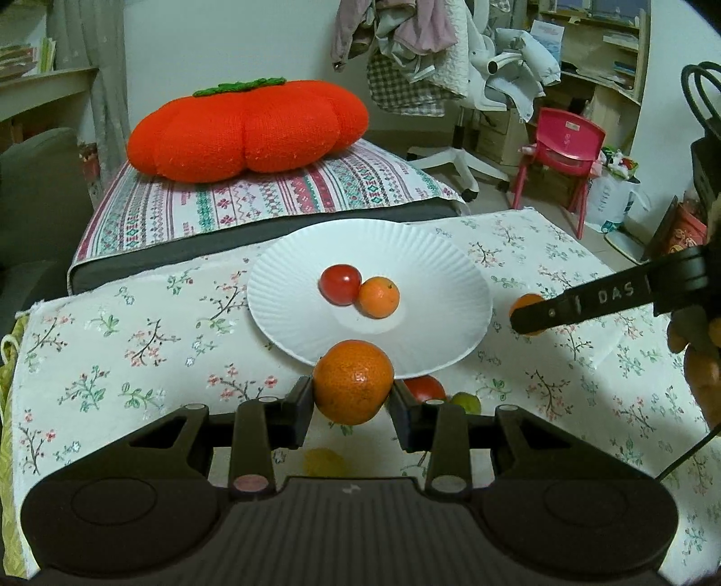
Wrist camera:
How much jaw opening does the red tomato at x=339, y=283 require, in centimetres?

The real-world width of the red tomato at x=339, y=283 is close to 3.5 centimetres.

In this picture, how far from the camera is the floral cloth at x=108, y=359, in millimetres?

In this image, the depth of the floral cloth at x=108, y=359 is roughly 240 millimetres.

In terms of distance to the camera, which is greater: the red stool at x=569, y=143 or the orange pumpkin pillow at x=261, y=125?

Seen from the camera, of the red stool at x=569, y=143 and the orange pumpkin pillow at x=261, y=125 the further one is the red stool.

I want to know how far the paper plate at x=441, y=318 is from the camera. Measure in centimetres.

The distance from the camera to the paper plate at x=441, y=318 is 28.5 centimetres.

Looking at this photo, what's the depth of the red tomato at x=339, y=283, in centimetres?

The estimated depth of the red tomato at x=339, y=283 from the camera is 29.5 centimetres.

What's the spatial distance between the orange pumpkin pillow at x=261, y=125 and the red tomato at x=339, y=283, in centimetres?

The distance from the orange pumpkin pillow at x=261, y=125 to the red tomato at x=339, y=283 is 21.3 centimetres.

